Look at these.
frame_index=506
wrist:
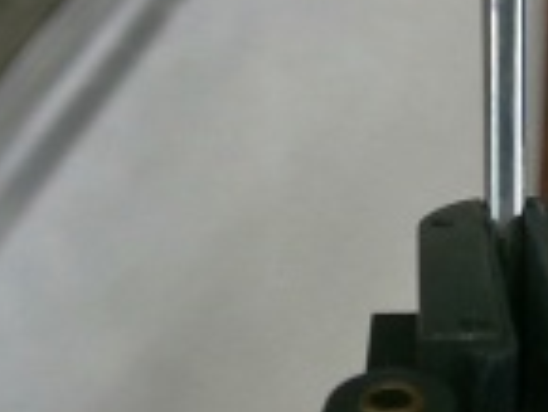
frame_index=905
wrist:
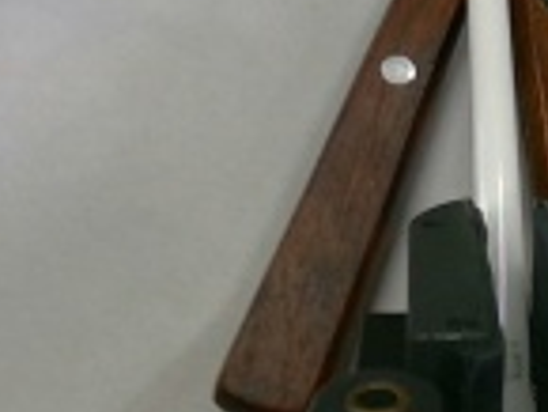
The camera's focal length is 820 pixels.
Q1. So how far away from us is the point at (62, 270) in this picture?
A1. About 0.141 m.

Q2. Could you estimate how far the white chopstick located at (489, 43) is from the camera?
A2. About 0.134 m.

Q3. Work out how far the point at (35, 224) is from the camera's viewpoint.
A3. About 0.145 m.

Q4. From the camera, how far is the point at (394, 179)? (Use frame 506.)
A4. About 0.193 m.

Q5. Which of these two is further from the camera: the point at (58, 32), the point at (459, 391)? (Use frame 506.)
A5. The point at (58, 32).

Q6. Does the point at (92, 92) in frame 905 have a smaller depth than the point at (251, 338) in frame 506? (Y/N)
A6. Y.

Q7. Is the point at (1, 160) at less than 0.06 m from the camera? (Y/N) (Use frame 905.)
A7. N.

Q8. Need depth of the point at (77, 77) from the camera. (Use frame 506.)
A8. About 0.215 m.

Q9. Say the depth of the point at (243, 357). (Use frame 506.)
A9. About 0.182 m.

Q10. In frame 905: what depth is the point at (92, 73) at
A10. About 0.157 m.

